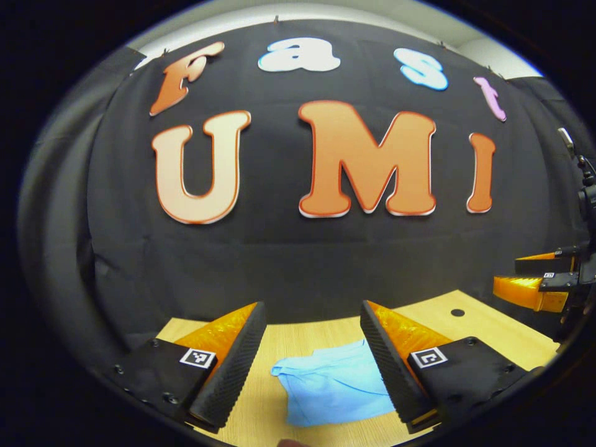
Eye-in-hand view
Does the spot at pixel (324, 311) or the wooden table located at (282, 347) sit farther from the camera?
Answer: spot at pixel (324, 311)
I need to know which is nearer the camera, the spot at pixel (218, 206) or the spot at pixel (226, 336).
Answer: spot at pixel (226, 336)
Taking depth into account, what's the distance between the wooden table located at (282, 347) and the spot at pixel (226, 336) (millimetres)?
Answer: 466
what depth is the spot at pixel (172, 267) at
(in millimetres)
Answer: 498
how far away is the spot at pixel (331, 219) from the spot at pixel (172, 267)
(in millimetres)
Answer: 491
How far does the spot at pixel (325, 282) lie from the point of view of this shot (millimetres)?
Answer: 511
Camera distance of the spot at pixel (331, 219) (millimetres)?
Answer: 480
